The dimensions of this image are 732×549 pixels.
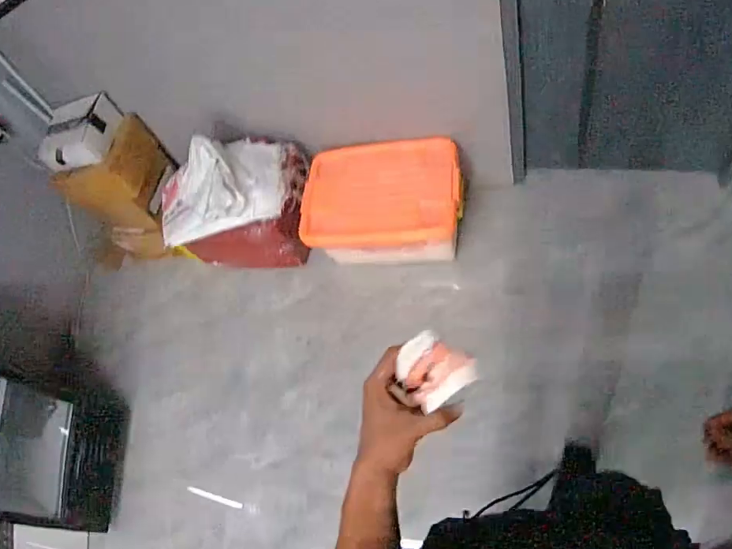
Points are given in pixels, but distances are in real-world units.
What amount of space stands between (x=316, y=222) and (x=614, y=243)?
38.38 inches

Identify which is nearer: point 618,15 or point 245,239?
point 618,15

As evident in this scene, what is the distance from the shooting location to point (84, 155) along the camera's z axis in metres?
1.53

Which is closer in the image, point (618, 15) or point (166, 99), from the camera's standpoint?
point (618, 15)

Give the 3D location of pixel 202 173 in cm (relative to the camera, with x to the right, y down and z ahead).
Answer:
(-53.2, -30.8, 146.7)

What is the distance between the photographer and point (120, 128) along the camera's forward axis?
1525 millimetres

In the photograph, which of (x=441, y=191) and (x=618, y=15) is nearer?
(x=618, y=15)

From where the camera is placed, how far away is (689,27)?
93.1 centimetres

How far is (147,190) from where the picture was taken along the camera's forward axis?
169.1cm

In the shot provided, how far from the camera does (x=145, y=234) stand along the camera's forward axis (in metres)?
1.74

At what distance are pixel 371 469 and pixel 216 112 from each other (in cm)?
142.0

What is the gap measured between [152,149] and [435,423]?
1.56 metres

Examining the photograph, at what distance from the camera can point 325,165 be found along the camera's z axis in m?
1.55

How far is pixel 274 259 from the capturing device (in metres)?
1.60

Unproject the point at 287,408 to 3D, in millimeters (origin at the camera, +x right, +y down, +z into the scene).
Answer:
(-313, 502, 1780)

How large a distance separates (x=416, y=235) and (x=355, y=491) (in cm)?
110.8

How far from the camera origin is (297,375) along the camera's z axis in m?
1.72

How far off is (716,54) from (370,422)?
1278mm

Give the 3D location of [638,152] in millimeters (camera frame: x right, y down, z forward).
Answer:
(907, -415, 1410)

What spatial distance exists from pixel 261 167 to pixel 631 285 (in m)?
1.25

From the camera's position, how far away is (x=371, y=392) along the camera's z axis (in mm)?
490
